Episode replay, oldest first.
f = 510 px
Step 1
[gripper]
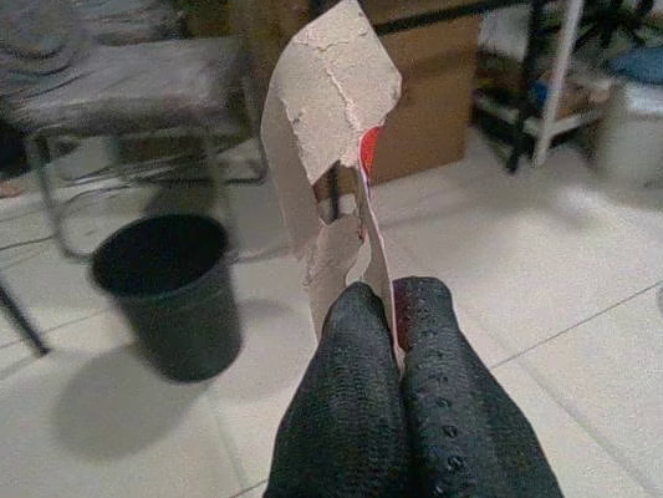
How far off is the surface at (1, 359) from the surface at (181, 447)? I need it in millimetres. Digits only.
464
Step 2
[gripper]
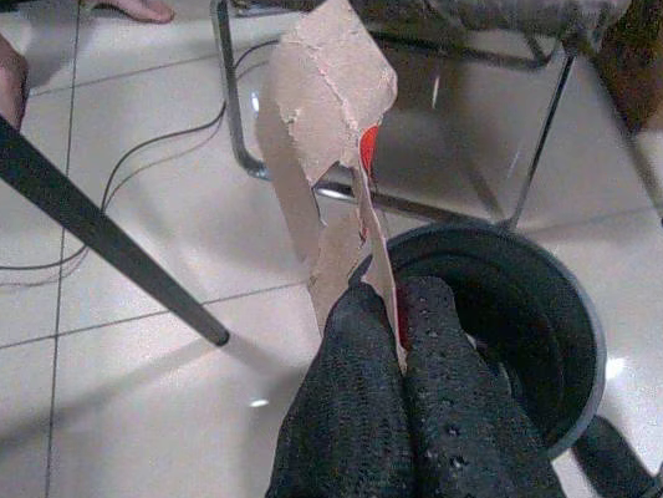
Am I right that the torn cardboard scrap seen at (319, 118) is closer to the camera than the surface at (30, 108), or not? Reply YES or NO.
YES
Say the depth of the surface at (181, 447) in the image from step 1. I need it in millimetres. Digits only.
863
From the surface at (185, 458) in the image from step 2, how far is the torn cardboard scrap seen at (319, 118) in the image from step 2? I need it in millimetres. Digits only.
638
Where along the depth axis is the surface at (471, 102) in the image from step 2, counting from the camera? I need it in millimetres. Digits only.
858
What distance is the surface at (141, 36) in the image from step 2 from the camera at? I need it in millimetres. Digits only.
992
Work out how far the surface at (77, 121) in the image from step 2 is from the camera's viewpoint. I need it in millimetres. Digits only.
920
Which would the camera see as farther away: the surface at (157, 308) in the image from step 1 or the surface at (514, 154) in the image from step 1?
surface at (514, 154) in the image from step 1
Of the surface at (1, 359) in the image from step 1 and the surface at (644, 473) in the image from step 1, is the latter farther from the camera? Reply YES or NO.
NO
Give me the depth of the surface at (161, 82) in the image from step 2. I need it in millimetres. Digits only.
937
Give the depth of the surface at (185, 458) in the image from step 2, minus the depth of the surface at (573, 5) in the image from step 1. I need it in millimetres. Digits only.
-528
